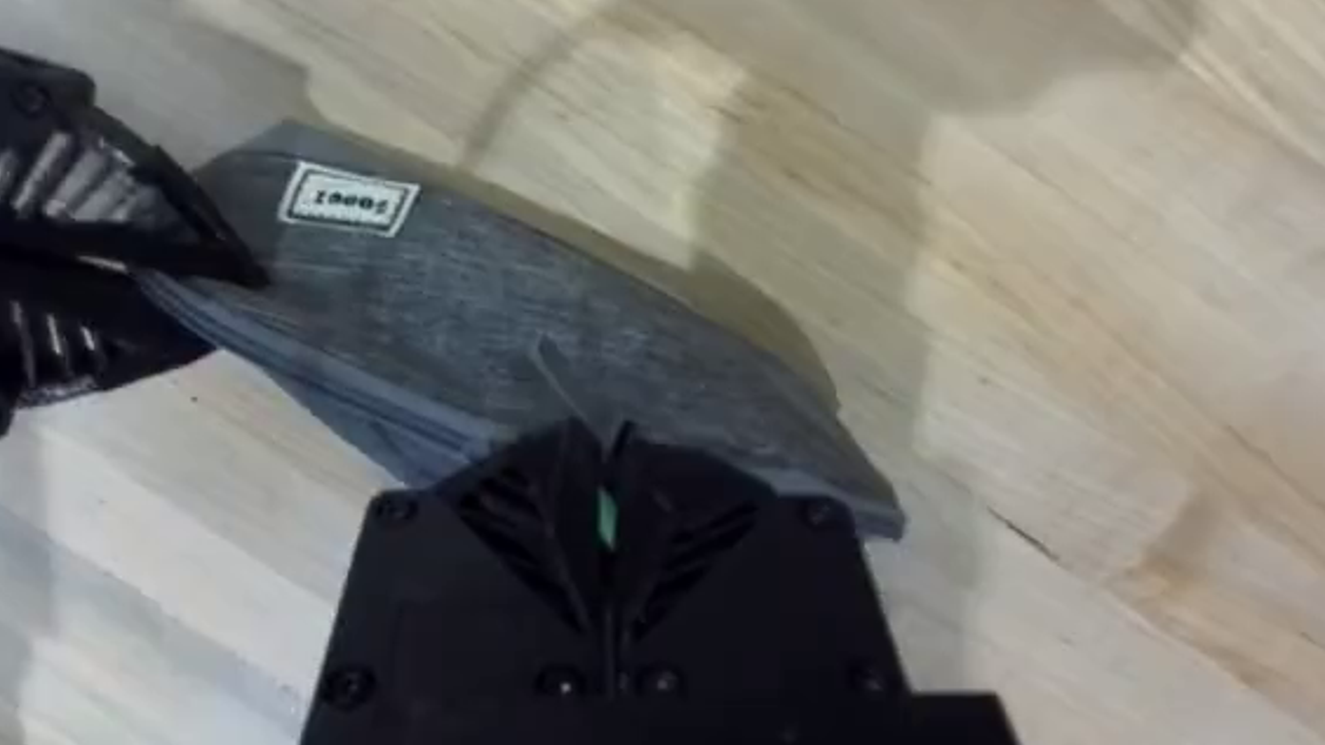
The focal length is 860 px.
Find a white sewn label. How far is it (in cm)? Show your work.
Pixel: (334, 198)
Opposite edges: (288, 191), (408, 215)
Apparent span = sqrt((408 - 288)^2 + (215 - 191)^2) = 122 px
True span ≈ 3.6 cm
Distance = focal length * true span / apparent span = 860 * 3.6 / 122 = 25.4 cm
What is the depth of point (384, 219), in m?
0.244
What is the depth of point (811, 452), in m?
0.221
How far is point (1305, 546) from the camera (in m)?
0.280
